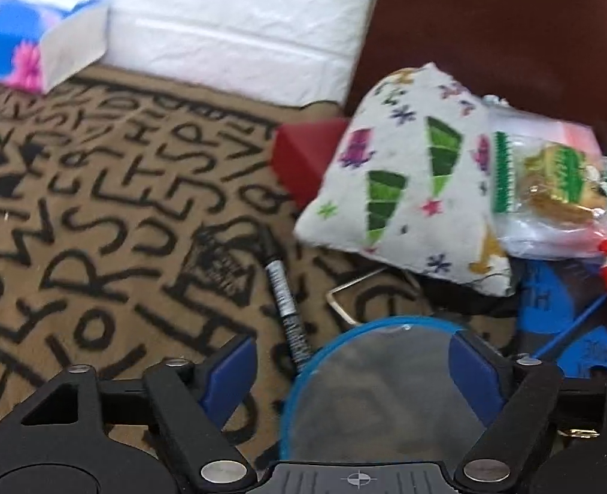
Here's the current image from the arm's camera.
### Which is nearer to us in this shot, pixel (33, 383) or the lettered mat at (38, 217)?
pixel (33, 383)

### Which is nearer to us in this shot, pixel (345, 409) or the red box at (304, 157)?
pixel (345, 409)

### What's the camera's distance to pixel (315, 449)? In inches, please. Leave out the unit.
6.7

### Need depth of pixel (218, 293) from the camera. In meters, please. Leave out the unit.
0.219

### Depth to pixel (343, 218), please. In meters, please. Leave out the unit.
0.212

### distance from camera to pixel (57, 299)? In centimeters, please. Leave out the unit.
19.8

